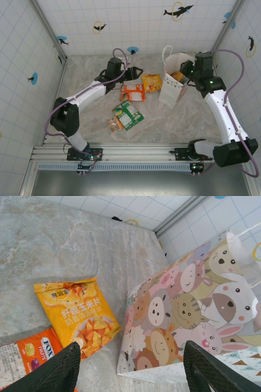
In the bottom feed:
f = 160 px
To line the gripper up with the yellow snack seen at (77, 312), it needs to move 9.9cm to the left.
